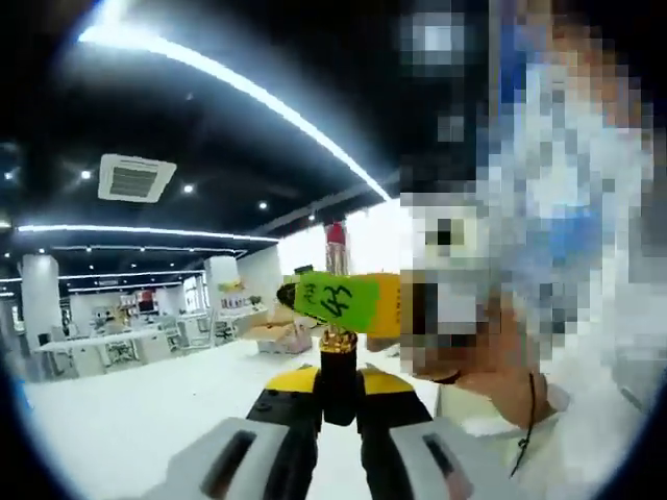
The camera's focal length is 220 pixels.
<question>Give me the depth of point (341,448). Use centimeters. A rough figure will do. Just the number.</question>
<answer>25</answer>
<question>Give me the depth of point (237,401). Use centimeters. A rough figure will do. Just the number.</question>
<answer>44</answer>
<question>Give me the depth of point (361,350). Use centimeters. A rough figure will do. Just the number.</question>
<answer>76</answer>
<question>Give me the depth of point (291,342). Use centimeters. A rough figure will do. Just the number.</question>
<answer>84</answer>
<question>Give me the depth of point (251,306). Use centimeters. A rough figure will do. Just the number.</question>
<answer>470</answer>
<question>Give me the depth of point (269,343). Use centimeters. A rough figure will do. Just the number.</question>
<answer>89</answer>
